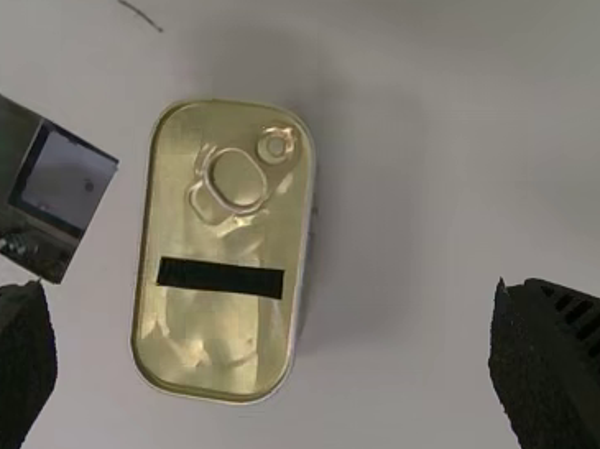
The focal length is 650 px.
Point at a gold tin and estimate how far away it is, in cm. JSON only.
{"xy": [230, 162], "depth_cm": 21.6}
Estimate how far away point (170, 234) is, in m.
0.218
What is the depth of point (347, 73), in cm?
25.9
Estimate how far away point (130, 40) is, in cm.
26.4
